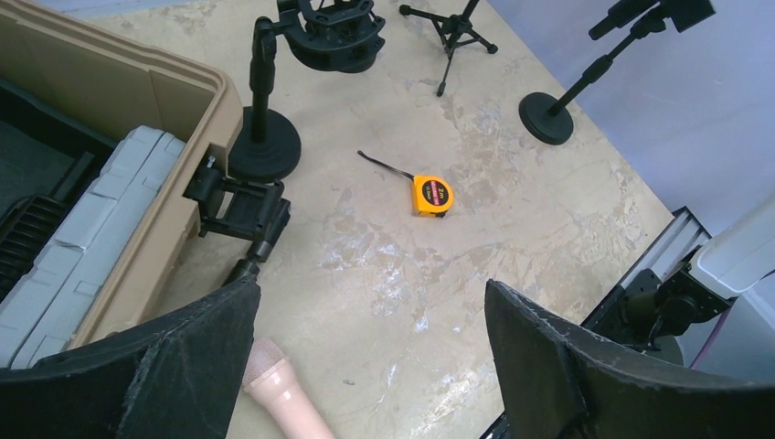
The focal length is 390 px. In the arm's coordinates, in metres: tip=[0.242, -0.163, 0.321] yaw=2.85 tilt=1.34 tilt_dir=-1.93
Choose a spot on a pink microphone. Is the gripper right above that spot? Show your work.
Pink microphone: at (270, 383)
Going straight down, the gripper lands at: (298, 375)
Gap right in the image ≈ -0.027 m
Gap up in the image ≈ -0.009 m
Image right, in the arm's axes = (cos(yaw), sin(yaw)) = (cos(2.85), sin(2.85)) = (-0.958, 0.287)
Image up, in the arm's axes = (-sin(yaw), cos(yaw)) = (-0.287, -0.958)
Move = gap right × image right + gap up × image up = -0.027 × (-0.958, 0.287) + (-0.009) × (-0.287, -0.958) = (0.028, 0.001) m
New position = tip + move = (0.242, -0.163) + (0.028, 0.001) = (0.270, -0.162) m
Length of the move = √(0.028² + 0.001²) = 0.028 m
Lined up (within 0.02 m)? 0.028 ≥ 0.02, so no
